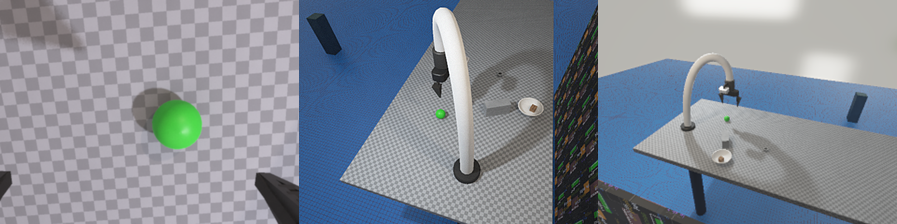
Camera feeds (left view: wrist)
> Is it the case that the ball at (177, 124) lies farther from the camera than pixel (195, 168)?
No.
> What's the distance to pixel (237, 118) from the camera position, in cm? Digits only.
26.4
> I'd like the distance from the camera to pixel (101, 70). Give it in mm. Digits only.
247
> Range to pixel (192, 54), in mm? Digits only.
247
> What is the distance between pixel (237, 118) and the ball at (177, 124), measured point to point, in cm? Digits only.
7.0
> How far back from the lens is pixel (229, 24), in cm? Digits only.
24.2
